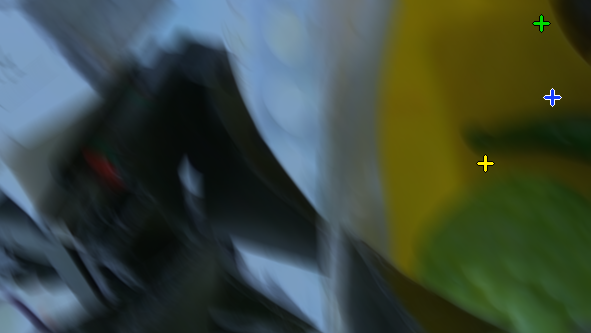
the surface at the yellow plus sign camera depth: 21.9cm.
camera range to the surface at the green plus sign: 19.5cm.
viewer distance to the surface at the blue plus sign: 19.5cm.
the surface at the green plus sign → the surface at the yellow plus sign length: 6.3cm.
